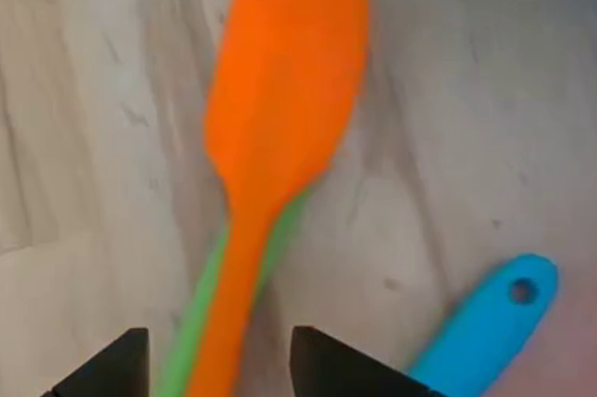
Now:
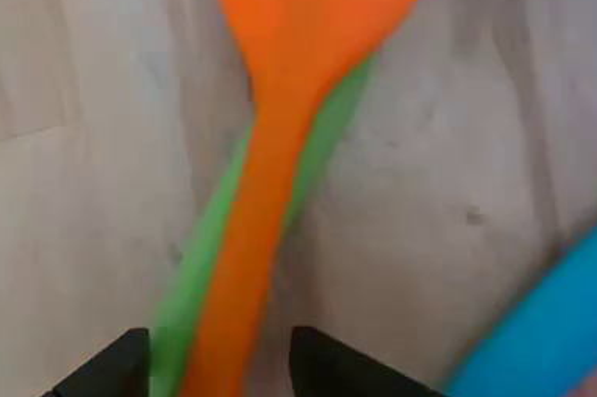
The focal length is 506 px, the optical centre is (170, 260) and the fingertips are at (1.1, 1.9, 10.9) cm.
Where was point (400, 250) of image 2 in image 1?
[340, 311]
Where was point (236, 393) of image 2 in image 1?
out of view
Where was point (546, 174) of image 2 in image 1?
[438, 253]
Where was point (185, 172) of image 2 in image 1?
[180, 261]
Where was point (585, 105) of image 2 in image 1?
[460, 205]
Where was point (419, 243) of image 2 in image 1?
[353, 305]
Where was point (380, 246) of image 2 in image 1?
[325, 308]
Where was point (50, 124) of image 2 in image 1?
[82, 229]
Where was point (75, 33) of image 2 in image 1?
[99, 164]
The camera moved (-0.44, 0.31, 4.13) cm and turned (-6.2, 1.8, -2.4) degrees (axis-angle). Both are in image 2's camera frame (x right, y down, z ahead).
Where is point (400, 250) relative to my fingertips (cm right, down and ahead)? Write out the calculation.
Match in image 1: (340, 311)
Lens distortion: small
Corrected for the turn = (340, 311) rotated by (6.2, -1.8, 2.4) degrees = (320, 262)
Shift in x = 320 - 400 = -80 px
Pixels from centre = 320 - 170 = 150 px
Depth = (focal length * move right - pixels from centre * move ahead) / shift = (506 * (-0.44) - 150 * 4.13) / (-80) = (-222.64 - 619.5) / (-80) = -842.14 / (-80) = 10.5 cm
Right of the camera = (x - centre x) * depth / focal length = (400 - 170) * 10.5 / 506 = 4.8 cm
Down from the camera = (y - centre y) * depth / focal length = (250 - 260) * 10.5 / 506 = -0.2 cm
Offset = (right, down, depth) - fingertips = (4.8, -0.2, 10.5) - (1.1, 1.9, 10.9) = (3.7, -2.1, -0.4) cm
Would the fingertips close on that exact spot? no
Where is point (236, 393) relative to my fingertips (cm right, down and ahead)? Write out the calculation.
Match in image 1: out of view, so can't triangulate
Estimated depth ≈ 11.0 cm
Right of the camera = (x - centre x) * depth / focal length = (236 - 170) * 11.0 / 506 = 1.4 cm
Down from the camera = (y - centre y) * depth / focal length = (393 - 260) * 11.0 / 506 = 2.9 cm
Offset = (right, down, depth) - fingertips = (1.4, 2.9, 11.0) - (1.1, 1.9, 10.9) = (0.3, 1.0, 0.1) cm
Would the fingertips close on that exact spot? maybe
